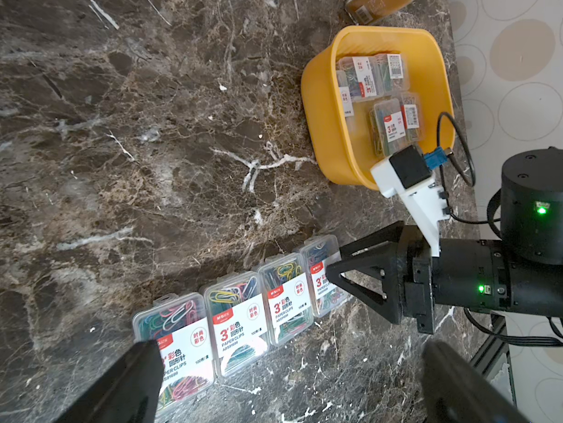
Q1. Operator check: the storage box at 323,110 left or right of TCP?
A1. right

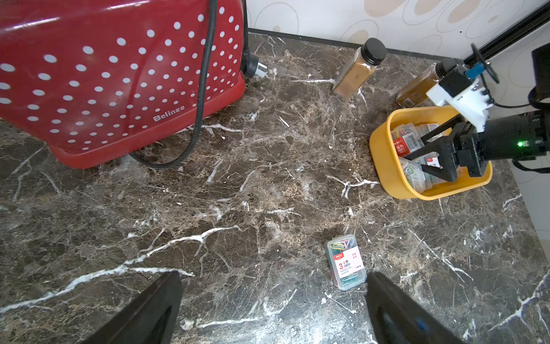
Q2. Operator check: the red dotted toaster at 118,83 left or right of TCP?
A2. left

